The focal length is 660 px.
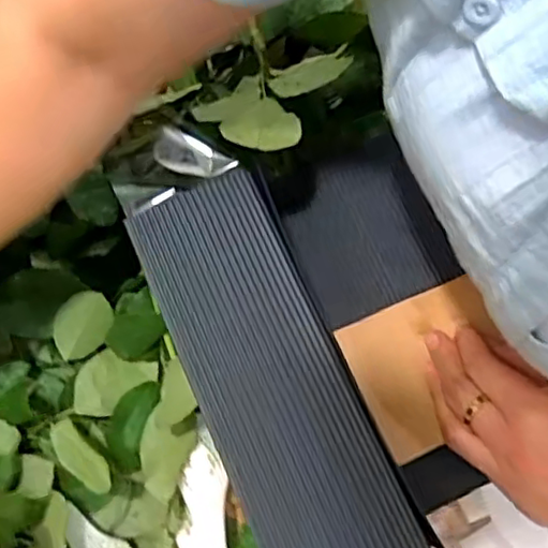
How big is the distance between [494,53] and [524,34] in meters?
0.013

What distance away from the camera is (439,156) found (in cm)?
26.3

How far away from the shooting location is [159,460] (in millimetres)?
431

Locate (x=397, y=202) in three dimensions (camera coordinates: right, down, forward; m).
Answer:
(0.078, -0.048, 0.421)

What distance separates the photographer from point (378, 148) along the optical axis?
423 millimetres

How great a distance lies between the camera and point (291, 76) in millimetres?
385

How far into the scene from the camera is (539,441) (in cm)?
32.5

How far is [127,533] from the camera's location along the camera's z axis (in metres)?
0.465

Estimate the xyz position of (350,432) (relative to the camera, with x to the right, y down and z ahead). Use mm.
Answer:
(37, 77, 350)

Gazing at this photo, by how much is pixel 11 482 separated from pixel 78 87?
258 mm

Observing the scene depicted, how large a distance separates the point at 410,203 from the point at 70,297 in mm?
232

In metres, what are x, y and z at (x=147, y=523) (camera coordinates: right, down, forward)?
(-0.086, 0.162, 0.465)

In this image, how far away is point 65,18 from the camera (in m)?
0.264

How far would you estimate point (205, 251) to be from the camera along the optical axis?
1.120 ft

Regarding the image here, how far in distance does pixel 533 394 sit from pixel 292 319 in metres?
0.121

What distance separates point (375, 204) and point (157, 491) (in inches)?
8.77

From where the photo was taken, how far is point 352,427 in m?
0.352
